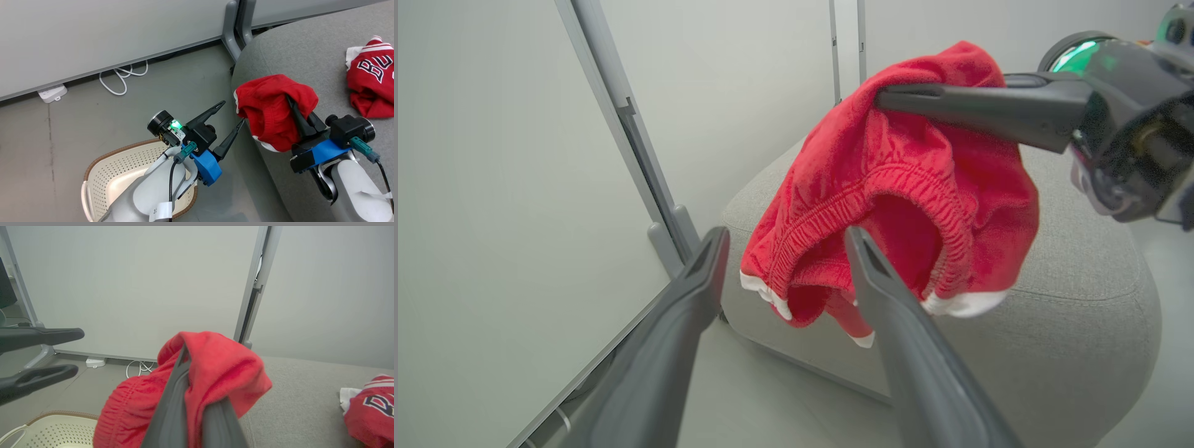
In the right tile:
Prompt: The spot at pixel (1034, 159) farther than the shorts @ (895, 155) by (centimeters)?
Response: 28.2

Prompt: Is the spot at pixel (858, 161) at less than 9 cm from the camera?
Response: nope

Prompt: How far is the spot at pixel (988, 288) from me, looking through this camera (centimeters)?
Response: 13.4

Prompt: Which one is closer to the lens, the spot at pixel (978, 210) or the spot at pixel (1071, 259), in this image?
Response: spot at pixel (978, 210)

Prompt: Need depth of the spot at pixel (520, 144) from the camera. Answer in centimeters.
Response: 44.6

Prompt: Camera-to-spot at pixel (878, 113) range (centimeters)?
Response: 14.4

